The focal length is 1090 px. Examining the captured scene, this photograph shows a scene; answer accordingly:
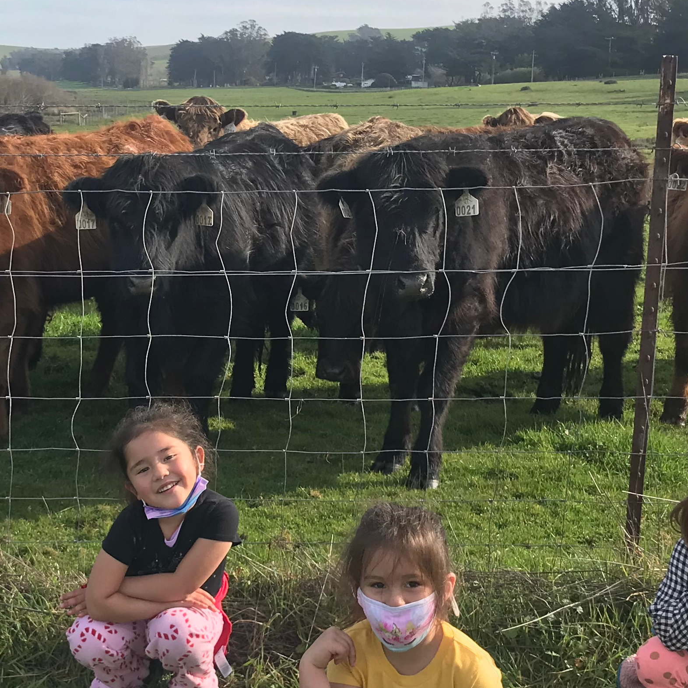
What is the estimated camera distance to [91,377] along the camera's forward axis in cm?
910

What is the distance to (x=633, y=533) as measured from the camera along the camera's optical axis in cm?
476

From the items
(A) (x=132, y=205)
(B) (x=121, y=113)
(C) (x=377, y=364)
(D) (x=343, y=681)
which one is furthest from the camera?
(B) (x=121, y=113)

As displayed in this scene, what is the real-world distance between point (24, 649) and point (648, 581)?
238 centimetres

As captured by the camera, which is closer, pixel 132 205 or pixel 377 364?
pixel 132 205

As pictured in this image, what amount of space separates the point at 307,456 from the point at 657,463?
2290 millimetres

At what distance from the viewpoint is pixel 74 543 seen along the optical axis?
5.82 metres

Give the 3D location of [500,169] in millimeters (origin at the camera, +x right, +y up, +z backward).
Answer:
(1087, 1202, -7533)

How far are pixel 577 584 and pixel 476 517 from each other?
1949 millimetres

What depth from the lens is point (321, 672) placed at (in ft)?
9.43

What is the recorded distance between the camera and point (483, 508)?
6.28 m

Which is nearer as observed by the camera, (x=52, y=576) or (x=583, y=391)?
(x=52, y=576)

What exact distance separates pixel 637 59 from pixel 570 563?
65800 millimetres

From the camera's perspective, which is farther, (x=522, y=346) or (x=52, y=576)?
(x=522, y=346)

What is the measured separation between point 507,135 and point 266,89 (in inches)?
2536

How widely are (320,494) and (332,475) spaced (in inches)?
13.6

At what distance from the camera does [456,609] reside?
299 cm

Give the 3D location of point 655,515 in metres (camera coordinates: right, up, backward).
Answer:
(1.68, -0.92, -5.73)

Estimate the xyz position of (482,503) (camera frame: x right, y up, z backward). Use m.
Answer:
(0.82, -0.94, -6.32)

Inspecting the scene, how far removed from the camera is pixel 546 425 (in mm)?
7766

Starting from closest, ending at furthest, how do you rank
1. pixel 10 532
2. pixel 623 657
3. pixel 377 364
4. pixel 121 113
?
pixel 623 657, pixel 10 532, pixel 377 364, pixel 121 113

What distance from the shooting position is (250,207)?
26.2 ft

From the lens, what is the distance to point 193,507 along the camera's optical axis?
3.70 m
